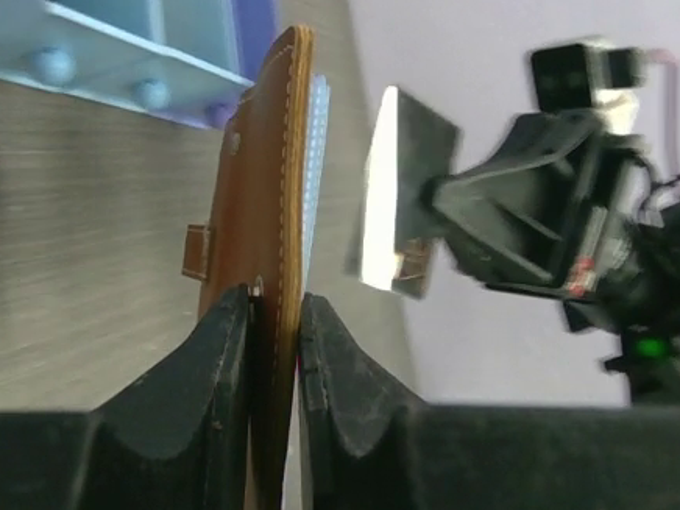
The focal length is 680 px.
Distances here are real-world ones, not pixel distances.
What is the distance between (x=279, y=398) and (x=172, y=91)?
1.017 feet

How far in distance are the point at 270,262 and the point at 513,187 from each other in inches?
9.35

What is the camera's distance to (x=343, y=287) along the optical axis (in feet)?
2.280

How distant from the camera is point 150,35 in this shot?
31.9 cm

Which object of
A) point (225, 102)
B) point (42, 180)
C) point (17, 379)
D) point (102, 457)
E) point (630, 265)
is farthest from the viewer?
point (225, 102)

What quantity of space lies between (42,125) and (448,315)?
62.4 cm

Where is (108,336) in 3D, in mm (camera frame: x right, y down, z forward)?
(-130, 45, 368)

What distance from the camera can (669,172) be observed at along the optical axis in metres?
0.776

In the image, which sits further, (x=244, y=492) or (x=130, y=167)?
(x=130, y=167)

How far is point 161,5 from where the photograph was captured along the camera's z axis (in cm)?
41.0

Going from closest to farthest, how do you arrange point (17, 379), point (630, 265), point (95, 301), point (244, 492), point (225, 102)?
point (244, 492) < point (17, 379) < point (95, 301) < point (630, 265) < point (225, 102)

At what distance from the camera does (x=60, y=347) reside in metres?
0.335

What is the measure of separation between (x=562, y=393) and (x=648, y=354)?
1.492ft

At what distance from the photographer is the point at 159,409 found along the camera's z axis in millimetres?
80

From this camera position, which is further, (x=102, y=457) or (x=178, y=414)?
(x=178, y=414)

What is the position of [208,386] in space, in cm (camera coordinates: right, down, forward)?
(-1.8, 1.7, 8.9)

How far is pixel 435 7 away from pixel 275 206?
2.539 feet

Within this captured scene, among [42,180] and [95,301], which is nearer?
[42,180]

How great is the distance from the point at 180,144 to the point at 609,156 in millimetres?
271

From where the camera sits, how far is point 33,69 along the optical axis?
0.977 feet

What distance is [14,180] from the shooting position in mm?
320

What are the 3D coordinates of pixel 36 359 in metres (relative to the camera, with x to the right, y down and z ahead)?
(-0.149, 0.051, 0.320)

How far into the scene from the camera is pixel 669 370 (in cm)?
40.8
